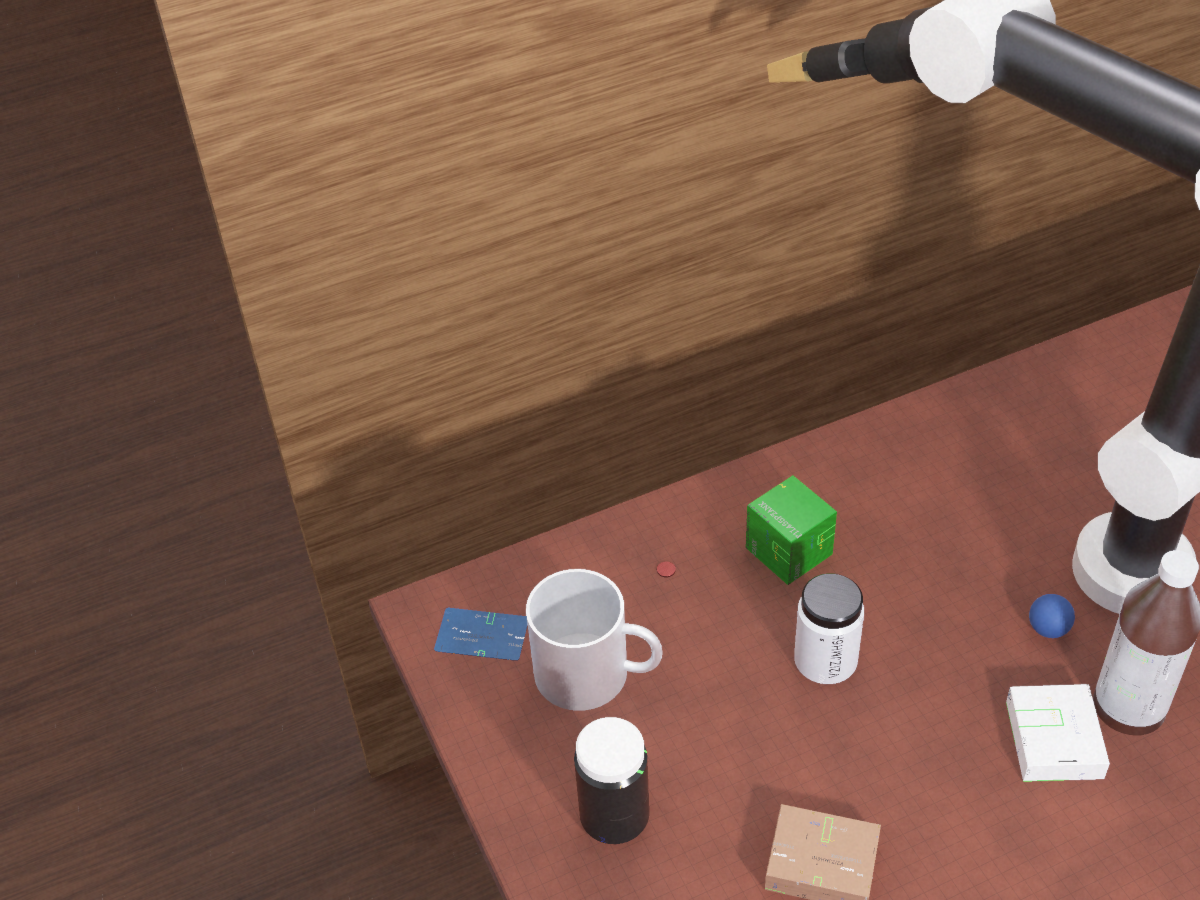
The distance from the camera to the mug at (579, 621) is 5.1 feet.
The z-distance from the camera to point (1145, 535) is 5.0 feet.
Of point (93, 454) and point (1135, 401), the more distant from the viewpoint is point (93, 454).
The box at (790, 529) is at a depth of 5.2 feet.
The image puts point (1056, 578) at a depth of 5.3 feet.
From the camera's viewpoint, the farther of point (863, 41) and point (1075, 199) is point (1075, 199).
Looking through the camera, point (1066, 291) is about 7.7 feet away.
